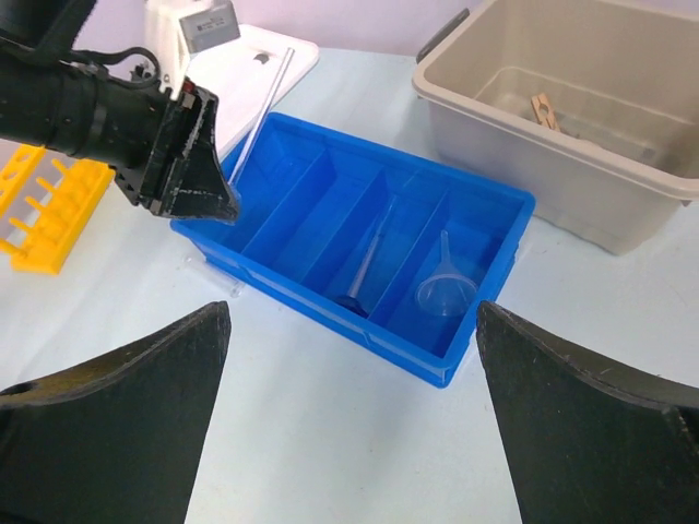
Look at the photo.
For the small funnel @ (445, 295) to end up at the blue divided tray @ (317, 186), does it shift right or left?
left
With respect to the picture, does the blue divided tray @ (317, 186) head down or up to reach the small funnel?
down
